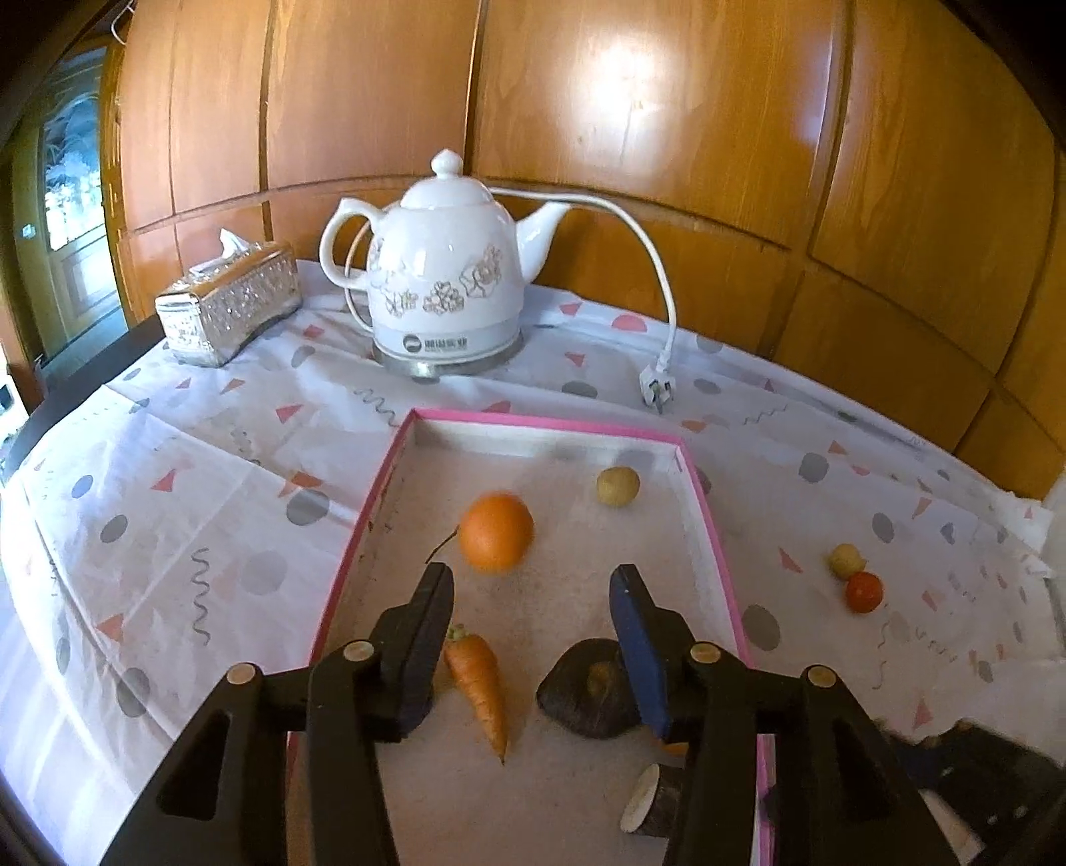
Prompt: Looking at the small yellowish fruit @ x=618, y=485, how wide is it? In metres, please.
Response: 0.027

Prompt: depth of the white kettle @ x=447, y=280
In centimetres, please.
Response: 29.6

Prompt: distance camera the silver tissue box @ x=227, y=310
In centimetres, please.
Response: 33.7

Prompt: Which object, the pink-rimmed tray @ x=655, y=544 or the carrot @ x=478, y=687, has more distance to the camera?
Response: pink-rimmed tray

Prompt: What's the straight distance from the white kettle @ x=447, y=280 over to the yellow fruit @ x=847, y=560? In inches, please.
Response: 14.5

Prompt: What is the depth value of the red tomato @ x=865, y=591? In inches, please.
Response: 7.8

